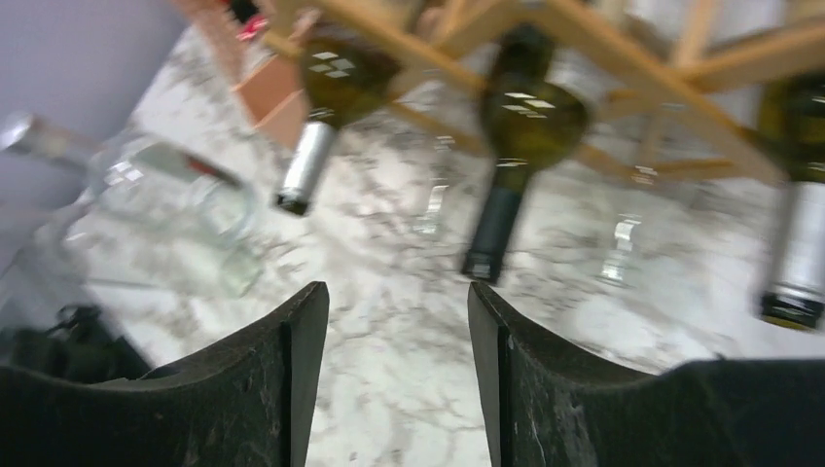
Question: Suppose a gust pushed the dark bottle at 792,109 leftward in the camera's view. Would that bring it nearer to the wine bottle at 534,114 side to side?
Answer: Yes

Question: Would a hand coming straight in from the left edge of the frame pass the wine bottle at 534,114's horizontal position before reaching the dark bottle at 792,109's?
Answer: Yes

